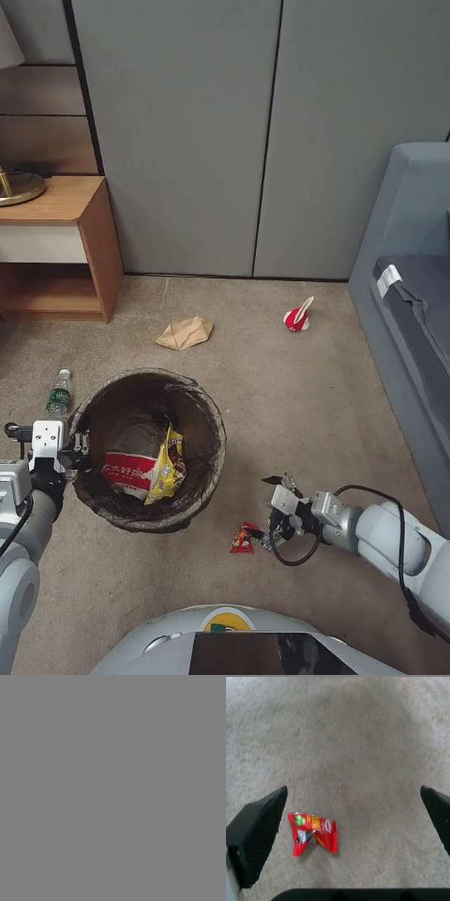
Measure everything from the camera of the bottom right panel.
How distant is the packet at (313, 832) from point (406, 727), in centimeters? They're about 21.3 centimeters apart.
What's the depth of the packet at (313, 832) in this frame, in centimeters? It's roughly 20.3 centimeters from the lens.
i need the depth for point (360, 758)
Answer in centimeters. Roughly 24.6 centimeters from the viewpoint.
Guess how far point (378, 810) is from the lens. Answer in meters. The depth is 0.231 meters.
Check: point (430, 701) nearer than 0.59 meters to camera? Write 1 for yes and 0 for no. 1
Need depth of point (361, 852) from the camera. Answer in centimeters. About 21.9 centimeters from the camera.
